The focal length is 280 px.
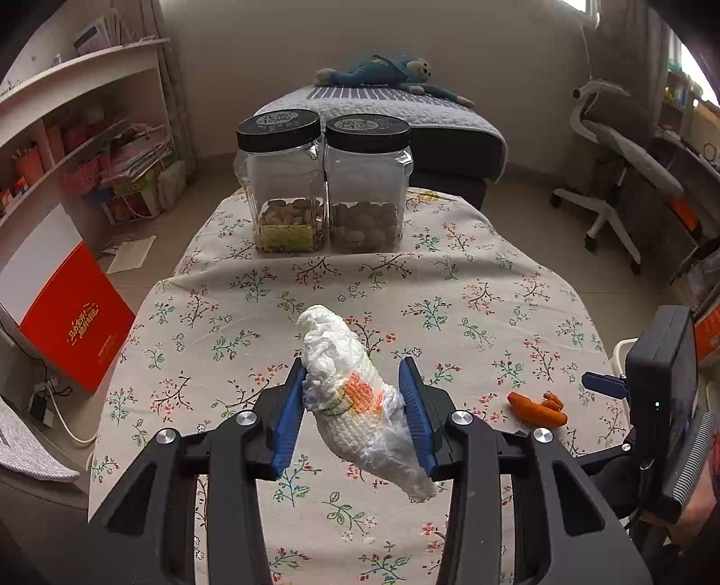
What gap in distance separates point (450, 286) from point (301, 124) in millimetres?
244

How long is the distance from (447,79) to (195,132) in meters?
1.125

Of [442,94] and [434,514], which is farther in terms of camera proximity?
[442,94]

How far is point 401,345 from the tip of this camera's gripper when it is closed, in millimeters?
144

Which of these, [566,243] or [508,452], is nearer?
[508,452]

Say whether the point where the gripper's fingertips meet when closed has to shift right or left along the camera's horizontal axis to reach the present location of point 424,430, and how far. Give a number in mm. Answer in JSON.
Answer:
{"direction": "right", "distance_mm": 22}

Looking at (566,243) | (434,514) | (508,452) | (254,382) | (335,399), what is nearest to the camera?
(508,452)

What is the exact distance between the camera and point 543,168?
1.081m

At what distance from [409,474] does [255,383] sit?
18.4 centimetres

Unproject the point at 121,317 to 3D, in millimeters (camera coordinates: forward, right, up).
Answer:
(521, -592, -49)

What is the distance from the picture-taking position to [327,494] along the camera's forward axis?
0.176 m

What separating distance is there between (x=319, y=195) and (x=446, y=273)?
0.176 meters

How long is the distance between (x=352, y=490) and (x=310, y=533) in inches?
2.01

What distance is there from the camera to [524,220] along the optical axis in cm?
90.1

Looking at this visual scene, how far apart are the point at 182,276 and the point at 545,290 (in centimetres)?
48.8

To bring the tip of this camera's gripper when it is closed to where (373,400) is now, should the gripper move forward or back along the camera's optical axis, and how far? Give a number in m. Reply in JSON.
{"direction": "back", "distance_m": 0.032}

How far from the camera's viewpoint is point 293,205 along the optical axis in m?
0.296

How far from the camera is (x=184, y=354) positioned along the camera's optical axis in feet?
0.819

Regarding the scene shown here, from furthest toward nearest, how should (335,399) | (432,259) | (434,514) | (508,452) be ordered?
1. (432,259)
2. (434,514)
3. (335,399)
4. (508,452)

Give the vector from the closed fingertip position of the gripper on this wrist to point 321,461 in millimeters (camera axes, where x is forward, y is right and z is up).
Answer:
(64, -26, -96)

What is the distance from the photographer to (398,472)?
0.092 m

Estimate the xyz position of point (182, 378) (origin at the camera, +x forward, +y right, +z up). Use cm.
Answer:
(23.2, -17.3, -8.0)

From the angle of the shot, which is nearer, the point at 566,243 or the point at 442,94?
the point at 442,94

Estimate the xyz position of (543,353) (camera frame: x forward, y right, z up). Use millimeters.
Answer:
(257, 213, -62)

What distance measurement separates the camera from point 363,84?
0.646m

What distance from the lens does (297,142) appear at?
0.775 feet

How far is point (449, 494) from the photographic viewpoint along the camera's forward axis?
0.569 feet
